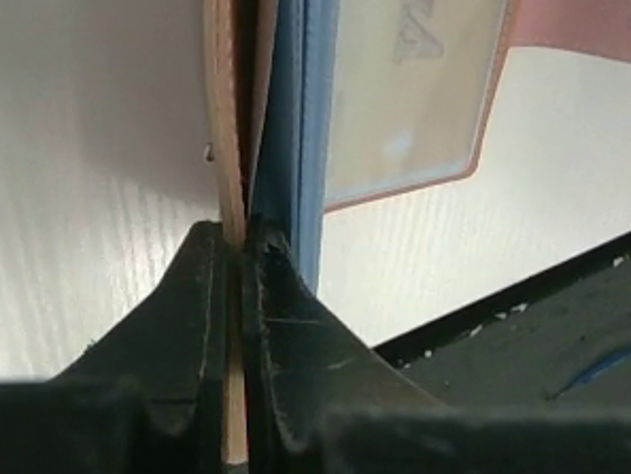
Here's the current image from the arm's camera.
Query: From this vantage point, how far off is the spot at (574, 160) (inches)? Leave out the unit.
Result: 11.9
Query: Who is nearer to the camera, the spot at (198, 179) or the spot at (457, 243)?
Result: spot at (198, 179)
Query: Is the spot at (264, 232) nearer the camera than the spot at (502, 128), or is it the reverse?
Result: spot at (264, 232)
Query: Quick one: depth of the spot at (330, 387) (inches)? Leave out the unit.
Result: 3.1
